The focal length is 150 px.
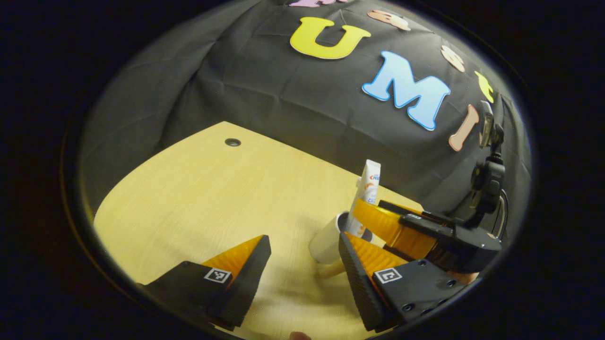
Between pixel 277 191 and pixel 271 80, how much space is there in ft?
1.74

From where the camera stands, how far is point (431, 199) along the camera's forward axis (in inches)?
23.70

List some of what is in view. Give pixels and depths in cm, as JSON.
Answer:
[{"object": "toothpaste tube", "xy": [367, 186], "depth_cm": 19.0}, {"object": "cup", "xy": [325, 243], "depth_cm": 24.3}]

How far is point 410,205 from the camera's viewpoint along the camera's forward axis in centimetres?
63.0

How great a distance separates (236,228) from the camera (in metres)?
0.26

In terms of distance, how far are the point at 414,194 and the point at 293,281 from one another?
0.77 metres

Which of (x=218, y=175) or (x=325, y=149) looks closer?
(x=218, y=175)

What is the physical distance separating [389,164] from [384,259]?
26.17 inches

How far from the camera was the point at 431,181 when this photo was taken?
1.884ft

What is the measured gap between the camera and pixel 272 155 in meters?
0.55

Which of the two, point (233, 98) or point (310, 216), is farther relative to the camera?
point (233, 98)

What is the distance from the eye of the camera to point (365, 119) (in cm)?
55.9

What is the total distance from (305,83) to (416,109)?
50.7 cm

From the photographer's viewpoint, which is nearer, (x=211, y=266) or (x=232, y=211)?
(x=211, y=266)

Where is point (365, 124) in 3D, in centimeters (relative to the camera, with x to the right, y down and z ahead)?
(26.3, -23.8, 57.1)

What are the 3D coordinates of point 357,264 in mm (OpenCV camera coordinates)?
(39, 72, 84)

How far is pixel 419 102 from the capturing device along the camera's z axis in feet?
1.49

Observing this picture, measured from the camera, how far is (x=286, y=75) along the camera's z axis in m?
0.51
